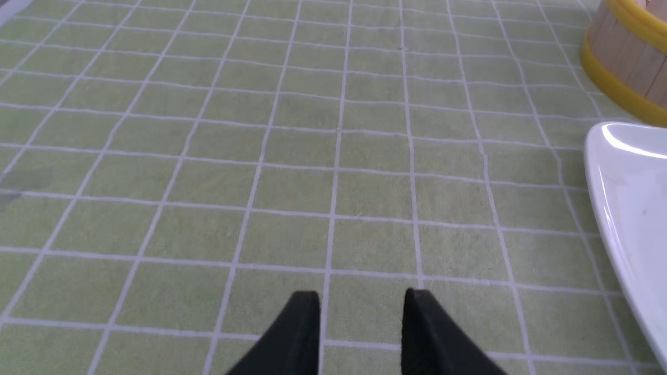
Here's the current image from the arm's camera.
What is the direct line distance between the green tablecloth @ (x=294, y=154) and the steamer basket @ (x=631, y=70)?
around 10.3 in
Distance of the spot at pixel (x=527, y=72) from the lens?
around 16.5 in
Between the green tablecloth @ (x=294, y=154) and the steamer basket @ (x=631, y=70), which is further from where the shot was taken?
the steamer basket
How much is the distance from the spot at pixel (x=330, y=124) to the plate @ (x=625, y=171)?
around 7.6 in
Please tell me the depth of the plate @ (x=625, y=171) as seen from the camera.
around 12.7 in
Give me the depth of the spot at pixel (x=251, y=190).
around 11.7 in
